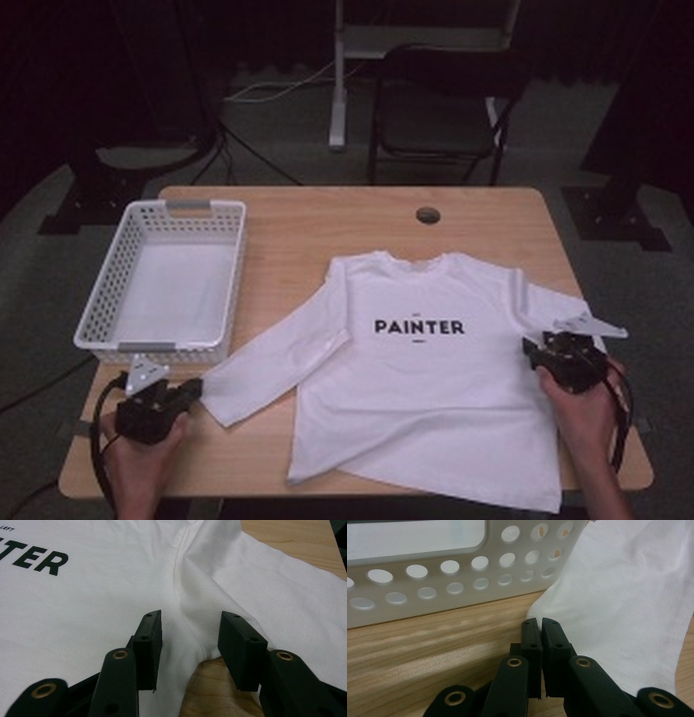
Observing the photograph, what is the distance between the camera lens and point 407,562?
76mm

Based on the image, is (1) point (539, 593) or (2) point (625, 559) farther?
(2) point (625, 559)

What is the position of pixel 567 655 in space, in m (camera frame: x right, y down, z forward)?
(0.019, 0.015, 0.073)

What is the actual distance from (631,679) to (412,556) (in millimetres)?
126

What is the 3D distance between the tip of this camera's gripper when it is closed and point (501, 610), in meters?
0.029

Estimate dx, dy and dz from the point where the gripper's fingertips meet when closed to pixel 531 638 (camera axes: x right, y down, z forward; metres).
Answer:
(-0.005, 0.002, -0.032)

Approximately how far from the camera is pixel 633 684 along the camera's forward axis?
97 millimetres

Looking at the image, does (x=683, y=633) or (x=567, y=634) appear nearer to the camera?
(x=567, y=634)

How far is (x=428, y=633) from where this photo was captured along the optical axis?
0.362ft

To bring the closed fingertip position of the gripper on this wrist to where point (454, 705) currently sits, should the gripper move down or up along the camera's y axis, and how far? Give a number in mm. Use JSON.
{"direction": "down", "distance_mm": 19}

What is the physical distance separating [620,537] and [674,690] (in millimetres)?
160

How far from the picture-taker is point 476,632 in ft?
0.377

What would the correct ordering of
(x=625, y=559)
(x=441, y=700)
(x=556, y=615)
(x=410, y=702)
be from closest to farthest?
1. (x=441, y=700)
2. (x=410, y=702)
3. (x=556, y=615)
4. (x=625, y=559)

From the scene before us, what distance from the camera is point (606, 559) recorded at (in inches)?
6.63

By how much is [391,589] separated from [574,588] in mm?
116

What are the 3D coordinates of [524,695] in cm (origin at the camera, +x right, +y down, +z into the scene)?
(0.1, 2.3, 5.2)

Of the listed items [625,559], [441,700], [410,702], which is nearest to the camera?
[441,700]

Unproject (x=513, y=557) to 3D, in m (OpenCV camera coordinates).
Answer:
(-0.004, -0.033, 0.097)

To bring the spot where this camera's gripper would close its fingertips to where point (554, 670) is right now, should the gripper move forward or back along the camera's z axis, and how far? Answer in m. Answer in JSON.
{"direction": "back", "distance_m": 0.040}

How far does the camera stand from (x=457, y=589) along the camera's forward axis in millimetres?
102

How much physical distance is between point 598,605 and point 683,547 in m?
0.160

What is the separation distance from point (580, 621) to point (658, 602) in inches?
3.31

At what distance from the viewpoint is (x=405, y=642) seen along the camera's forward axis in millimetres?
106

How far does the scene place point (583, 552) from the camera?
0.171 m

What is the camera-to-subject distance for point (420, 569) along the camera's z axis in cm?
8.6

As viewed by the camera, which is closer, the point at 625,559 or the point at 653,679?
the point at 653,679

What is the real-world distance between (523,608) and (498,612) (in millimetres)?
18
